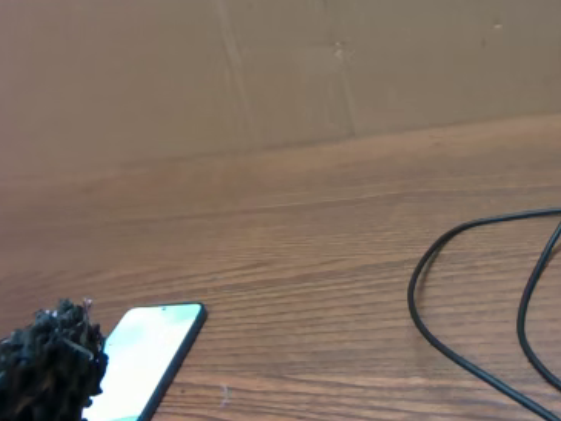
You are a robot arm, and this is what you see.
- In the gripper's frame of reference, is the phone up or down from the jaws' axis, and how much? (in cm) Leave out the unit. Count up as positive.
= -21.7
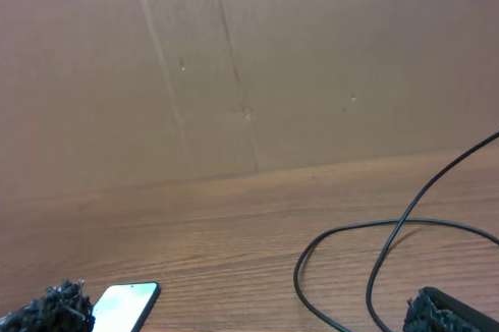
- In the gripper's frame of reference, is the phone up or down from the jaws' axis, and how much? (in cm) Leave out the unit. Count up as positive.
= -21.7
